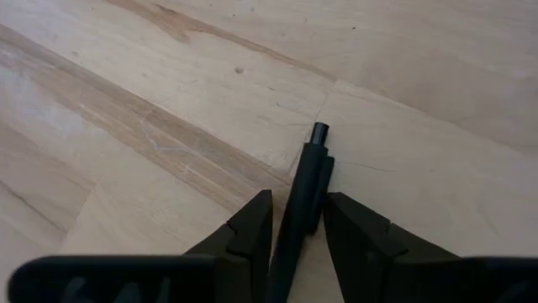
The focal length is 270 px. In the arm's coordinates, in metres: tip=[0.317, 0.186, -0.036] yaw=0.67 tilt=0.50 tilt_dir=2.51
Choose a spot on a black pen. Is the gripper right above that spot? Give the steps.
Black pen: pixel (304, 187)
Going straight down, the gripper lands at: (297, 199)
Offset right in the picture: about 0.004 m
Offset up in the picture: about 0.005 m
Picture right, in the arm's axes = (cos(yaw), sin(yaw)) = (cos(0.67), sin(0.67)) = (0.784, 0.621)
Picture up, in the arm's axes = (-sin(yaw), cos(yaw)) = (-0.621, 0.784)
Move = offset right * picture right + offset up * picture up = 0.004 * (0.784, 0.621) + 0.005 * (-0.621, 0.784) = (0.000, 0.006) m
New position = tip + move = (0.317, 0.186) + (0.000, 0.006) = (0.317, 0.192) m
Distance to move = sqrt(0.000^2 + 0.006^2) = 0.006 m
Lined up (within 0.02 m)? 0.006 < 0.02, so yes
